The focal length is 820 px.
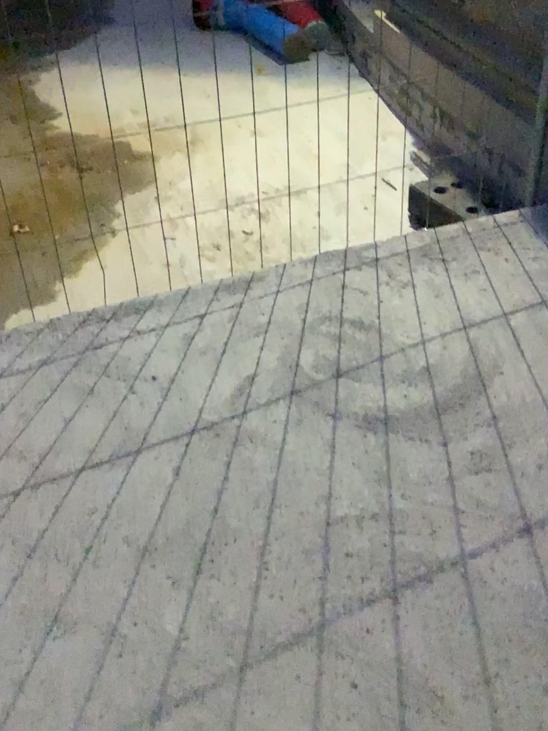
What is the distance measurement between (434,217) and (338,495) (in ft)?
6.00

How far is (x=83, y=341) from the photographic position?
2.35 metres

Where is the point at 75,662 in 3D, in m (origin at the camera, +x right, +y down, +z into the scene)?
(-0.36, 0.54, 1.54)

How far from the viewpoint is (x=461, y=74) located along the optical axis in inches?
139

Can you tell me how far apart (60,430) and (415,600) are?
0.95 meters

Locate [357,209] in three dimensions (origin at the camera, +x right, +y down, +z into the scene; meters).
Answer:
(0.36, -0.67, 3.48)

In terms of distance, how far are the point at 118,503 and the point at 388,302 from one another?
3.27ft

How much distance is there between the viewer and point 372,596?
161 centimetres

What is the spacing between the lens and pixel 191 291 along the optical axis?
2.55 meters

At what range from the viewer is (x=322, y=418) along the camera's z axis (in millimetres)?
2010

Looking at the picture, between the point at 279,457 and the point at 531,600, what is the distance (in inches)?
24.6

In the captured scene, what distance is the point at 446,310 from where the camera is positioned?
233 centimetres

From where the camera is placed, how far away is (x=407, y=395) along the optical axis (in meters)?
2.06

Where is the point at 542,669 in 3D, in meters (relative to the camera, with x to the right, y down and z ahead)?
(0.47, 0.53, 1.47)

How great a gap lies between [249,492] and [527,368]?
0.80 m

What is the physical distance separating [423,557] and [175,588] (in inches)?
19.5

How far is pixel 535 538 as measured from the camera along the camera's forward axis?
1685 millimetres

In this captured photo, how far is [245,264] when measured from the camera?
309cm
